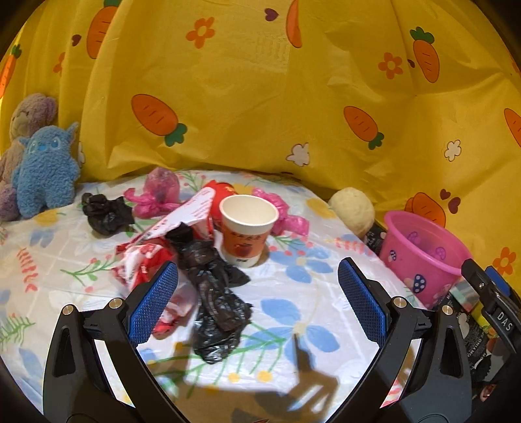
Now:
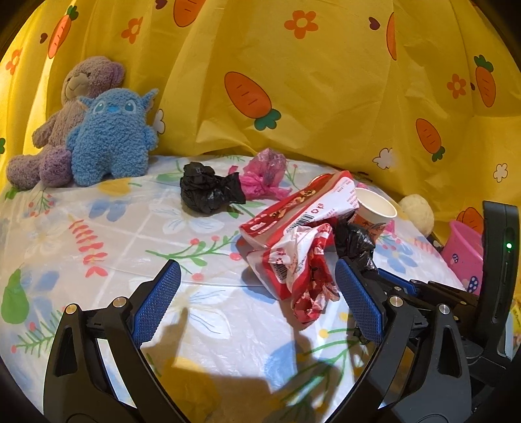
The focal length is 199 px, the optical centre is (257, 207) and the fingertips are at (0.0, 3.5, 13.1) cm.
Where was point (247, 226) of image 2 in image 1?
[124, 245]
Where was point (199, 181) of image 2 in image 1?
[90, 209]
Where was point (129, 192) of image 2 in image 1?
[56, 221]
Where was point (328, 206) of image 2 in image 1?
[171, 221]
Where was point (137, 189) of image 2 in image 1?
[62, 218]
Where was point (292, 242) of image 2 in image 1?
[124, 260]
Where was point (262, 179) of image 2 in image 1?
[154, 197]
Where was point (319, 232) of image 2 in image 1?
[141, 250]
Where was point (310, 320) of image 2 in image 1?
[158, 331]
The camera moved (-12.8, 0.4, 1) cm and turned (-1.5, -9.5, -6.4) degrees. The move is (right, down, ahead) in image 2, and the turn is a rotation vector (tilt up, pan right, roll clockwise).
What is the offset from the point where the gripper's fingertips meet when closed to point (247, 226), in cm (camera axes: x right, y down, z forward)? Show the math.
Match in image 1: (124, 245)
Lens distortion: too large to triangulate
Estimated depth ≈ 22.3 cm
Right of the camera = (x − centre x) × depth ÷ focal length = (247 − 257) × 22.3 ÷ 199 = -1.1 cm
Down from the camera = (y − centre y) × depth ÷ focal length = (226 − 207) × 22.3 ÷ 199 = 2.1 cm
Offset = (right, down, depth) − fingertips = (-1.1, 2.1, 22.3) − (0.0, 3.5, 13.1) = (-1.1, -1.4, 9.2) cm
Would closing now pinch that exact spot? no
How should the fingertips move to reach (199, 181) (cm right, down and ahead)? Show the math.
Match in image 1: (90, 209)
Lens distortion: too large to triangulate
Estimated depth ≈ 23.4 cm
Right of the camera ≈ -7.1 cm
Down from the camera ≈ -3.2 cm
Offset = (right, down, depth) − fingertips = (-7.1, -3.2, 23.4) − (0.0, 3.5, 13.1) = (-7.1, -6.7, 10.3) cm
Would closing now pinch that exact spot? no
